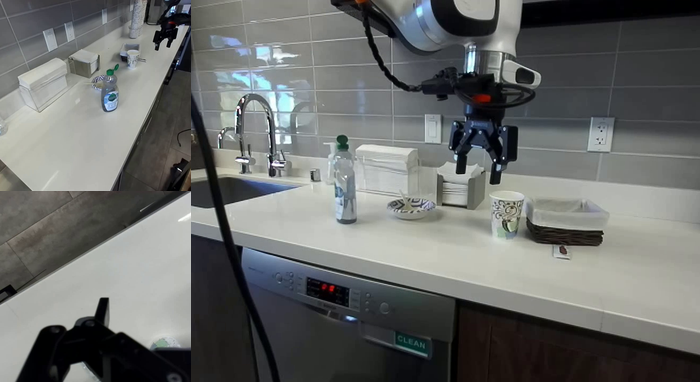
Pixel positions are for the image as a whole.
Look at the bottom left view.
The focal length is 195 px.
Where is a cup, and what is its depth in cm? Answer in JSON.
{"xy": [164, 342], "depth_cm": 37.9}
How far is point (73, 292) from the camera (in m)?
0.339
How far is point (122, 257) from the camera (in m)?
0.324
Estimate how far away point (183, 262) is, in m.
0.333
